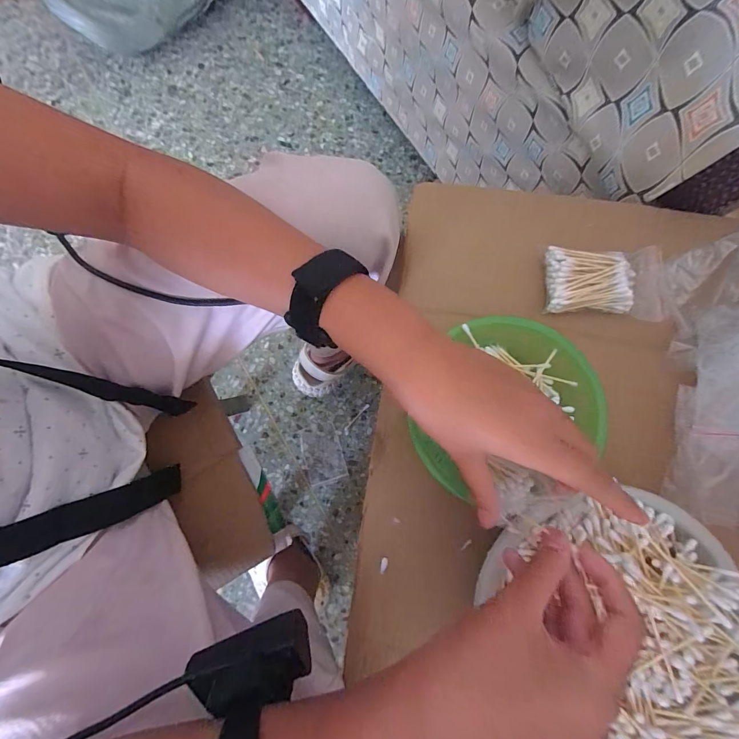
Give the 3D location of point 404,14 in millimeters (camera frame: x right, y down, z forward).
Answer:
(59, -611, 642)

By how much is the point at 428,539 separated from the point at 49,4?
128.6cm

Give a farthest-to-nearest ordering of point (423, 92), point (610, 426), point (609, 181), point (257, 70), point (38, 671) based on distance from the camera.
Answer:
point (257, 70) → point (423, 92) → point (609, 181) → point (610, 426) → point (38, 671)

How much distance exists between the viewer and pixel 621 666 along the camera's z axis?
0.177m

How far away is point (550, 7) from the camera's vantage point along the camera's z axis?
419 mm

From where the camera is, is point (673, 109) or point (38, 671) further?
point (673, 109)

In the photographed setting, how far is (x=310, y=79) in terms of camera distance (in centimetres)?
95.9

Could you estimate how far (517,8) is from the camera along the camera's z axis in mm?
463

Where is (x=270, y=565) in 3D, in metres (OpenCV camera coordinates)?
(-0.149, 0.294, 0.560)

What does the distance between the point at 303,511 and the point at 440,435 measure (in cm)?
60.7

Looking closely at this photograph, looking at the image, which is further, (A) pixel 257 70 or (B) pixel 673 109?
(A) pixel 257 70

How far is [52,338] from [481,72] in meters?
0.655

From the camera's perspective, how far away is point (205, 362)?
0.378 meters

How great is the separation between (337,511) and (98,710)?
0.540 metres

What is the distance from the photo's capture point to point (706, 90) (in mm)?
328

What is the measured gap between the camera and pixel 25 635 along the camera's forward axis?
0.274 metres

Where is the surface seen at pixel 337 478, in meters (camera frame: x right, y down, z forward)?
(-0.067, 0.227, 0.775)

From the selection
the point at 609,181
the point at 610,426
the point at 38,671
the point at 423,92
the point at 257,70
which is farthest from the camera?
the point at 257,70

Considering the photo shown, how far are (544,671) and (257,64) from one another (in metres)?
1.272

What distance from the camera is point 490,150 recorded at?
0.637 meters

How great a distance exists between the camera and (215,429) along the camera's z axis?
0.467 m

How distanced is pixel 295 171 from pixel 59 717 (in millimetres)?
404

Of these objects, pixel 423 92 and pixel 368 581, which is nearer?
pixel 368 581
